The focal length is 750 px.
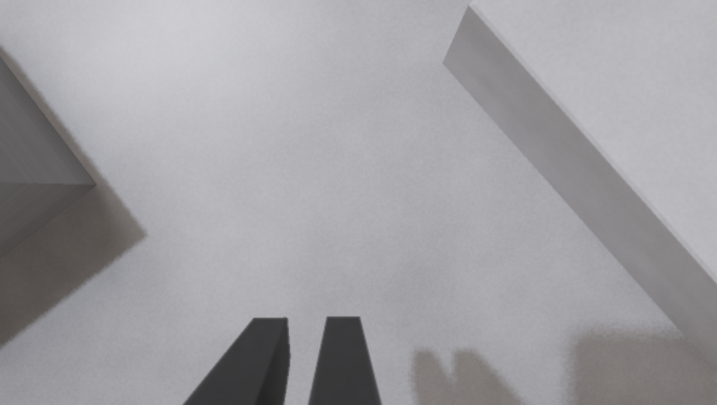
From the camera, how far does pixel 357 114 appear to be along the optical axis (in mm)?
217

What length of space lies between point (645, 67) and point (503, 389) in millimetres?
108

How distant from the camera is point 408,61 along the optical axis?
217mm

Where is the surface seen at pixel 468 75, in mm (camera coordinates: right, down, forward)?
(29, -34, 198)

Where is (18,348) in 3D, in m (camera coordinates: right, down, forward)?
(-0.099, 0.042, 0.222)

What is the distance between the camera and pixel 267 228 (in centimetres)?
21.9

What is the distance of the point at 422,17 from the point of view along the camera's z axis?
21.6cm

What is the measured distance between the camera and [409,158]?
0.217 meters

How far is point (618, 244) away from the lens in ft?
0.648

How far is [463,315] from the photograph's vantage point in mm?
217

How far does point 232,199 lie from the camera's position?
0.718 feet

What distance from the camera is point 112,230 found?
220mm

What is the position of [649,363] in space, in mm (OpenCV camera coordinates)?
(83, 46, 215)

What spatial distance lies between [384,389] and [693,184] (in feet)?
0.357
